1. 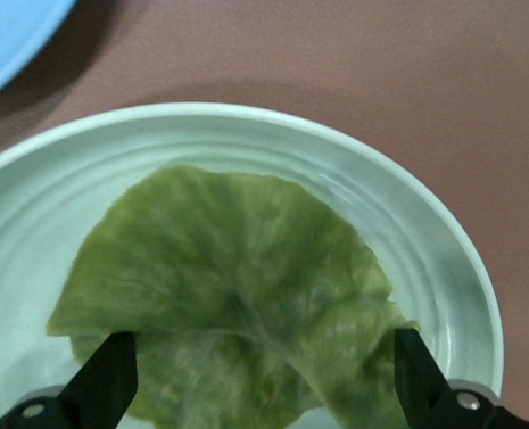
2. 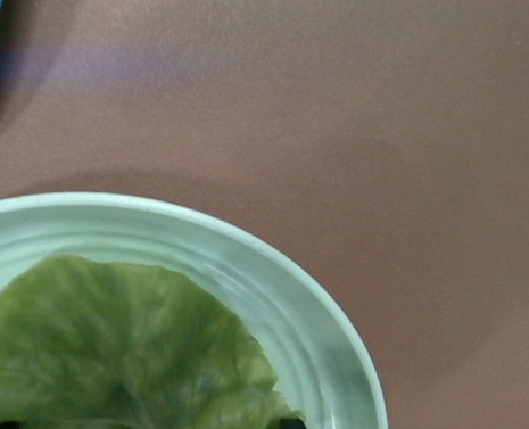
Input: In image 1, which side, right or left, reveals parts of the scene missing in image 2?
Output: left
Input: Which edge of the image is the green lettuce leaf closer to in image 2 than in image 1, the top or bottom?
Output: bottom
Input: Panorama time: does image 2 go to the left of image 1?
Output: no
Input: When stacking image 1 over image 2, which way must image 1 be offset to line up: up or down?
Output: down
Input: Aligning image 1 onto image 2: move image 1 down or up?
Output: down
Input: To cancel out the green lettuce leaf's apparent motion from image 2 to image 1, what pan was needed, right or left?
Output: right
